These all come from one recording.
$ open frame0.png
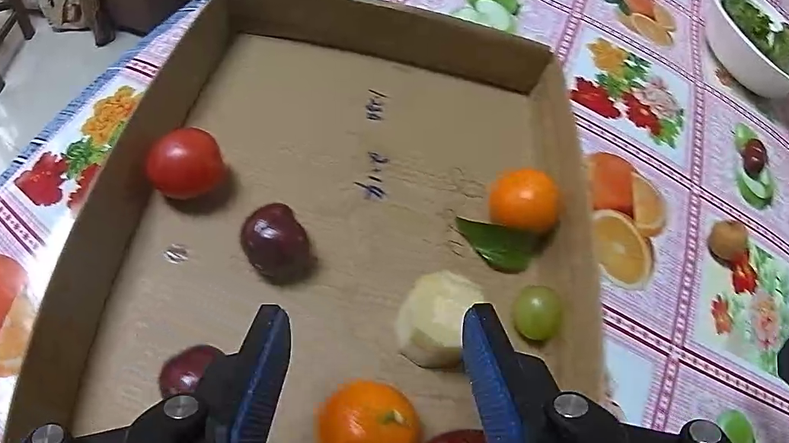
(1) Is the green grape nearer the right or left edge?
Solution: right
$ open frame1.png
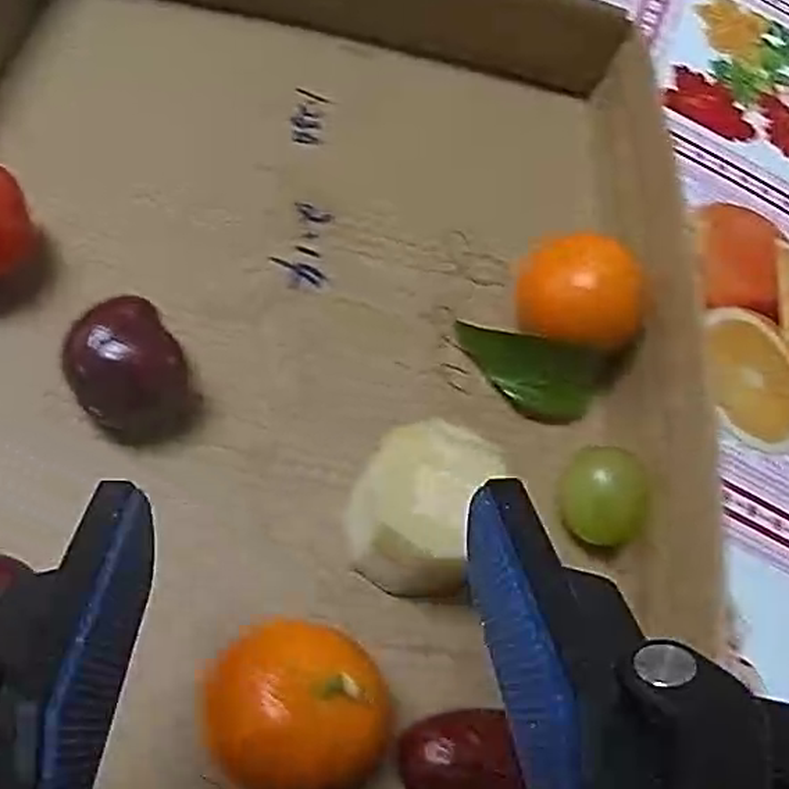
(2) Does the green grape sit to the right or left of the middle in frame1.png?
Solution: right
